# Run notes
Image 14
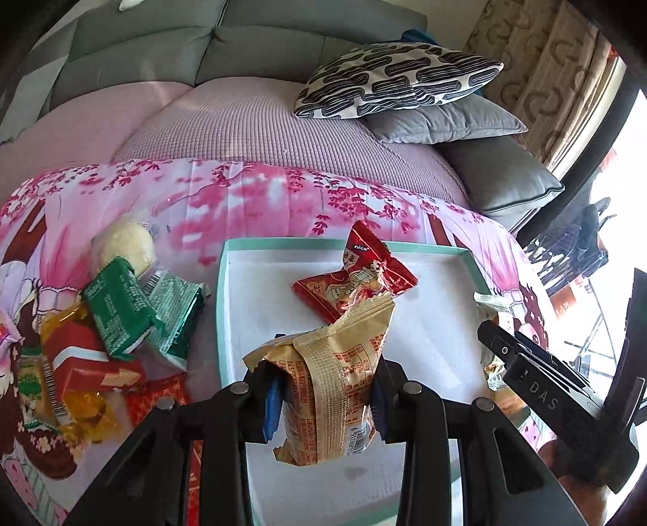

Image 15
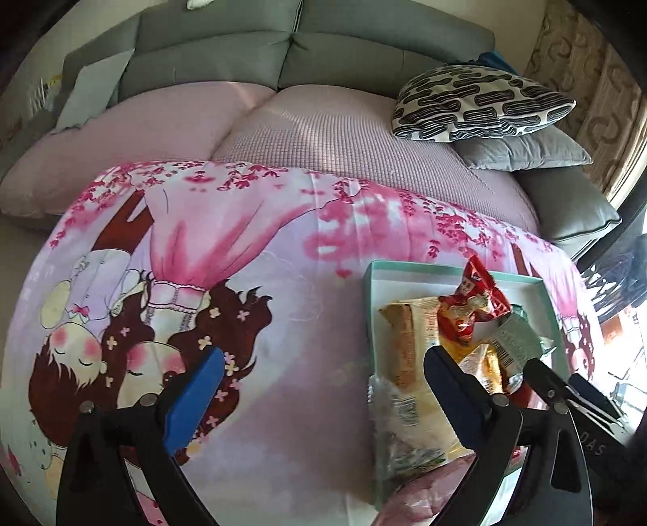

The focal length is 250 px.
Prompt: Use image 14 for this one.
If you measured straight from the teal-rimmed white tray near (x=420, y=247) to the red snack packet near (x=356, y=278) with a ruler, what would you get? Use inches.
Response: ~4.7 inches

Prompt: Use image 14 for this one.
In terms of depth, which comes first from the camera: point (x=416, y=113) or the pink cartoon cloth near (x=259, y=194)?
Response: the pink cartoon cloth near (x=259, y=194)

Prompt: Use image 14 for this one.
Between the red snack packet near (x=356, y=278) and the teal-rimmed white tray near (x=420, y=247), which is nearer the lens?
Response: the red snack packet

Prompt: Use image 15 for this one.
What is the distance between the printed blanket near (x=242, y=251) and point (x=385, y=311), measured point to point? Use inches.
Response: ~6.2 inches

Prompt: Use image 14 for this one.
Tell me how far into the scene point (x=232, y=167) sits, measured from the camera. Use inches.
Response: ~11.4 inches

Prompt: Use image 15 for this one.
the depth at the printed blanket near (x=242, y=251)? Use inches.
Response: ~10.1 inches

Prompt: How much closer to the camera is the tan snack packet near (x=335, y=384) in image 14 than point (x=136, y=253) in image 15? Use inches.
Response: 5.3 inches

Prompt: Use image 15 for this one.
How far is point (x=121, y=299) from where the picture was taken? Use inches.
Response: ~7.8 inches

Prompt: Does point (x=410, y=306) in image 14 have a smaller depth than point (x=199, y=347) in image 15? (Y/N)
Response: N

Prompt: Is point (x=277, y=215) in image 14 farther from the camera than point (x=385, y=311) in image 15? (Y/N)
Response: Y

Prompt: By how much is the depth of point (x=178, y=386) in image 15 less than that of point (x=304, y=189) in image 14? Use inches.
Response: 8.8 inches

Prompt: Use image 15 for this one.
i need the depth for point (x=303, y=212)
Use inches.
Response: ~11.7 inches

